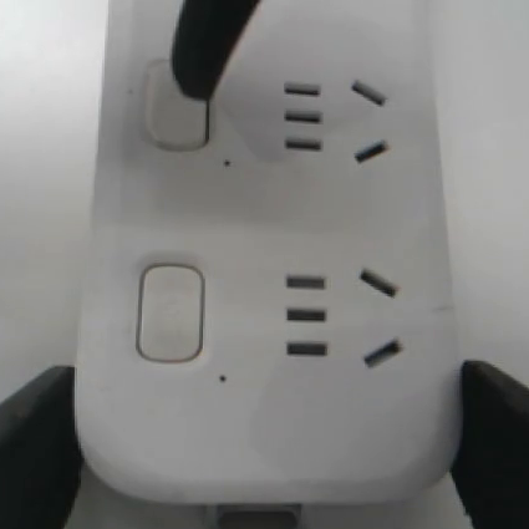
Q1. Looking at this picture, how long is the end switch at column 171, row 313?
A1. 1.7cm

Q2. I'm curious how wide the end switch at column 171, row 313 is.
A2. 1.1cm

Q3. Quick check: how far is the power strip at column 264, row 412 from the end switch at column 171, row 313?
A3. 2.4cm

